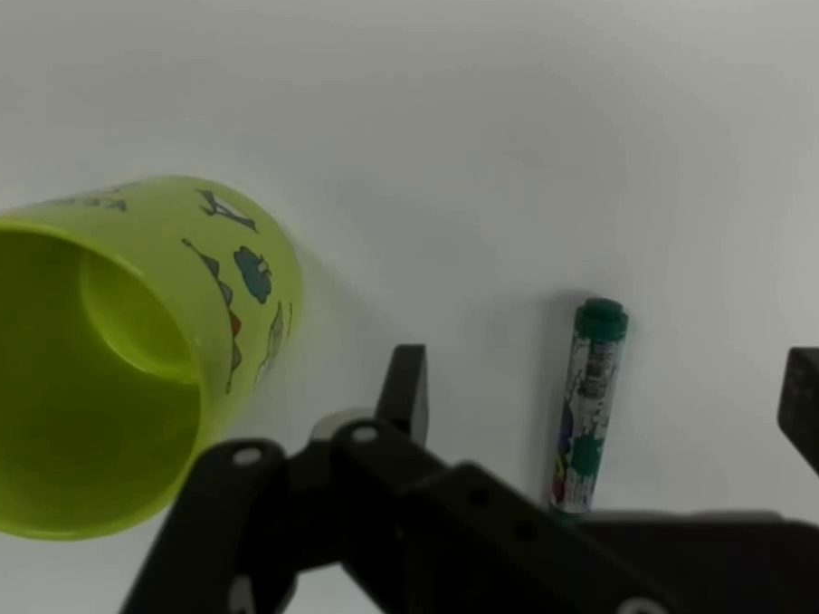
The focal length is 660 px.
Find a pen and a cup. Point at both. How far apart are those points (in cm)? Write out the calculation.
Pen: at (589, 406), depth: about 25.6 cm
Cup: at (237, 279), depth: about 19.5 cm
Offset across the image: about 12.3 cm
Depth offset = 25.6 - 19.5 = 6.1 cm
Total distance = sqrt(offset across the image^2 + depth offset^2) = sqrt(12.3^2 + 6.1^2) = 13.7 cm
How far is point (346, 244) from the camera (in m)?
0.253
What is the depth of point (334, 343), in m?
0.264
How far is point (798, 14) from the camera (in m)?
0.235
